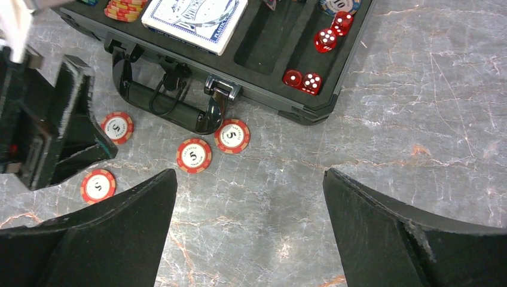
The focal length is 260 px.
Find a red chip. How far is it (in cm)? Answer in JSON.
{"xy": [99, 182], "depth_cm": 28.8}
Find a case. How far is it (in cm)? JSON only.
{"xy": [269, 48], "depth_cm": 27.9}
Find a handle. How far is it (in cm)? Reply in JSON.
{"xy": [198, 121], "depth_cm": 27.5}
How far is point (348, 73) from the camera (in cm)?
30.3
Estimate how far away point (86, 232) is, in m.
0.068
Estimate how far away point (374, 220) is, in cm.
8.8
